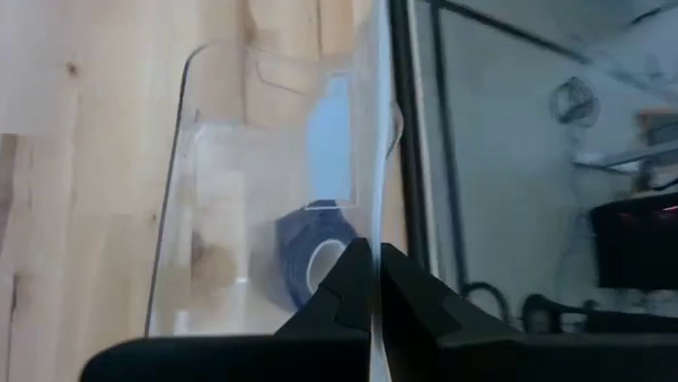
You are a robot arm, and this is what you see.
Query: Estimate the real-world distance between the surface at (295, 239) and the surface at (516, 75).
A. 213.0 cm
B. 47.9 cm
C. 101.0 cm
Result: A
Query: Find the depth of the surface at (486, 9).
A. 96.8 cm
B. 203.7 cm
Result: B
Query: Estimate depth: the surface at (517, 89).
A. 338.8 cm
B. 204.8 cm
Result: B
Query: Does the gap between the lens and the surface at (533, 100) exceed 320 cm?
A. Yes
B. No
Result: B
